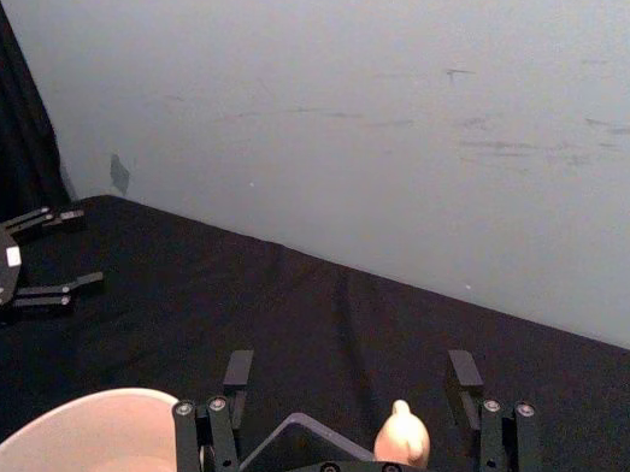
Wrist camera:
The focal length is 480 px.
I need the actual distance from the point at (366, 218) to the point at (23, 452), not the on-screen one.
(a) 224 mm (b) 346 mm (c) 535 mm (d) 828 mm
(b) 346 mm
How far from the camera would you say the point at (599, 34) is?
(a) 432 mm (b) 303 mm (c) 212 mm
(b) 303 mm
Estimate the real-world distance between the point at (318, 277) and the point at (558, 193).
(a) 127 mm (b) 258 mm
(b) 258 mm
Compare the depth of the point at (318, 277) and the point at (53, 137). Which is farther?
(a) the point at (318, 277) (b) the point at (53, 137)
(b) the point at (53, 137)
Depth estimate for the point at (366, 218), please.
(a) 246 mm (b) 120 mm (c) 504 mm
(c) 504 mm
